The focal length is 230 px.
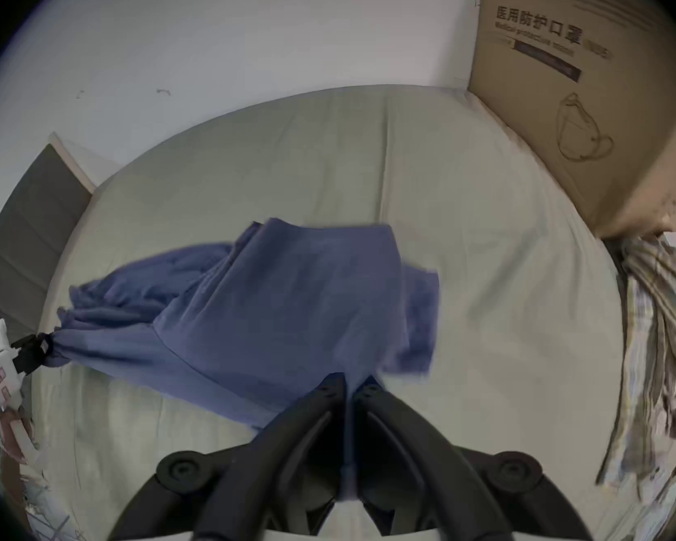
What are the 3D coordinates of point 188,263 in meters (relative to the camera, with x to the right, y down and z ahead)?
(-0.168, -0.009, 0.229)

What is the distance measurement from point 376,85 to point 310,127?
316 millimetres

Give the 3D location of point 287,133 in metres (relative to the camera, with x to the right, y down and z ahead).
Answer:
(-0.100, -0.266, 0.398)

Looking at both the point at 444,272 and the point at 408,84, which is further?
the point at 408,84

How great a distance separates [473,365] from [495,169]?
1.001ft

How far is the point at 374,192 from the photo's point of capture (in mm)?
282

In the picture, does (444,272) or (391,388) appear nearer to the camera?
(391,388)

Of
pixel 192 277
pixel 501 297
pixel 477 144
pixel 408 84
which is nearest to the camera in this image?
pixel 501 297

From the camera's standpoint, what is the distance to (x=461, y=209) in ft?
0.84

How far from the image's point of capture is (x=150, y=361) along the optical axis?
176mm

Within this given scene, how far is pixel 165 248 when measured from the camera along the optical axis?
0.29 metres

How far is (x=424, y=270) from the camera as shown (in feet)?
0.72

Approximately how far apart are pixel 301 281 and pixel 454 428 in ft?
0.60

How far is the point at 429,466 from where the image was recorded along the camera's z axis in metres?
0.04

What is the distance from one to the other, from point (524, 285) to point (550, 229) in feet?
0.40

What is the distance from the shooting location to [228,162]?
37.8cm

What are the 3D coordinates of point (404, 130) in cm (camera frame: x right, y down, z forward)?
(11.5, -25.2, 35.9)

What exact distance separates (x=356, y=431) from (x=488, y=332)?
16.8 centimetres

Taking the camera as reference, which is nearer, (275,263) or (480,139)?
(275,263)

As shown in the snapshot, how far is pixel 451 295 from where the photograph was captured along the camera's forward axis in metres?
0.20

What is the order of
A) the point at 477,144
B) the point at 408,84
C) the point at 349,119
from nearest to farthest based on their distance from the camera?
1. the point at 477,144
2. the point at 349,119
3. the point at 408,84

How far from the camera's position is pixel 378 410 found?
0.07 meters

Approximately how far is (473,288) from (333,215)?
175mm
